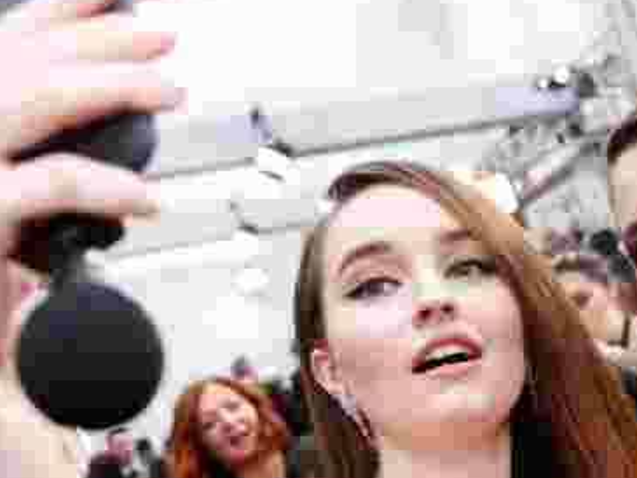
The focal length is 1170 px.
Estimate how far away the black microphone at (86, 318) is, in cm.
58.4
